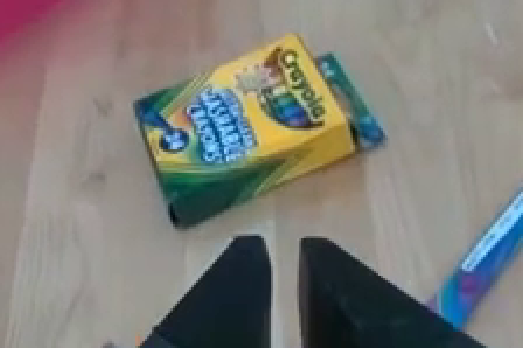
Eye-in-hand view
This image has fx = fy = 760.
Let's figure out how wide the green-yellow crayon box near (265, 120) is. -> I'd estimate 7.1 cm.
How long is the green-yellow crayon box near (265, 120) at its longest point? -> 11.5 cm or so.
